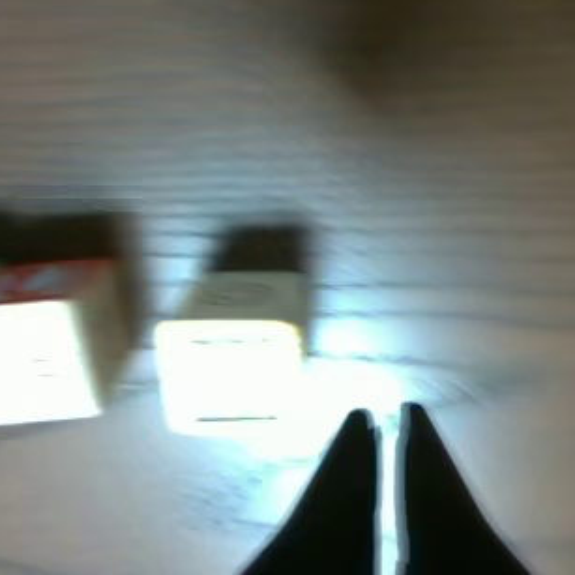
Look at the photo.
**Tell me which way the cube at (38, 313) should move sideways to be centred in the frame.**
right

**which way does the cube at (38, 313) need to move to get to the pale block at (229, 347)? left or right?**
right

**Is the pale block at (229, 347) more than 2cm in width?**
yes

